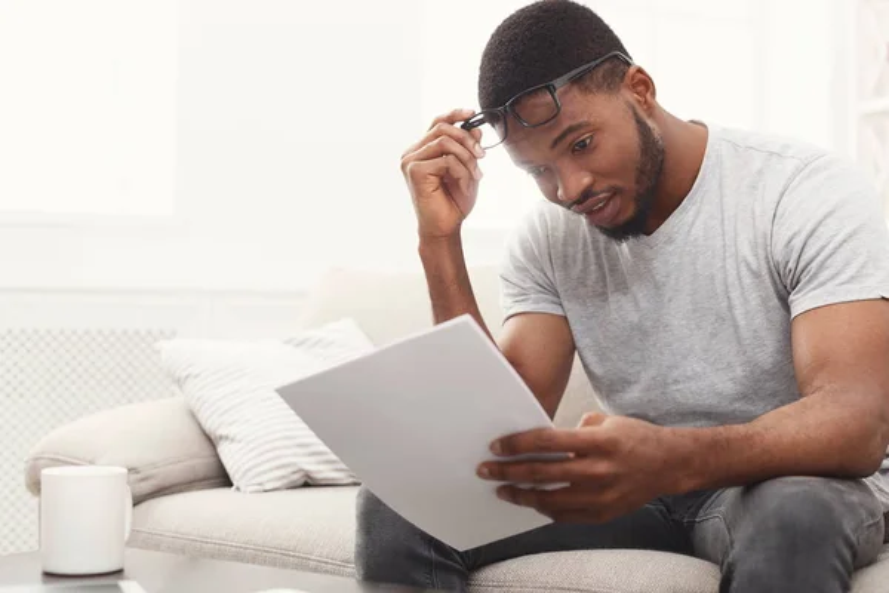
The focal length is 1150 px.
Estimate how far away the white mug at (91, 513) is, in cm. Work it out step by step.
Edge pixels: (85, 465), (85, 575)
Real size ~ 12.3 cm
Apparent size = 575 - 465 = 110 px
Depth = focal length * real size / apparent size = 1150 * 12.3 / 110 = 128.6 cm
